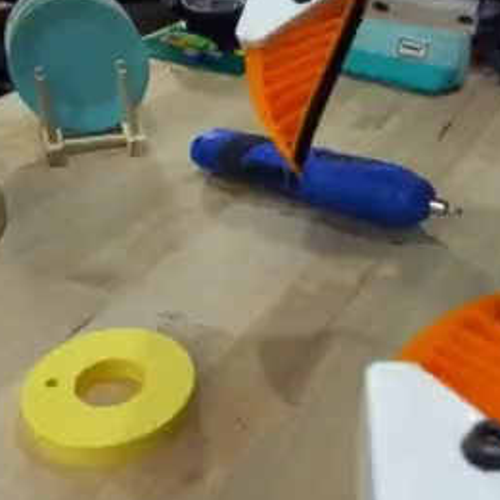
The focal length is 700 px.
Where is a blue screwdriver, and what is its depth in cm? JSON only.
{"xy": [368, 188], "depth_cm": 51.3}
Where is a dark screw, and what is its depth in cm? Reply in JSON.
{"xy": [483, 456], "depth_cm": 10.8}
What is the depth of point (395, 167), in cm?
52.1
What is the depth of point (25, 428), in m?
0.36
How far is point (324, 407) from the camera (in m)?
0.38
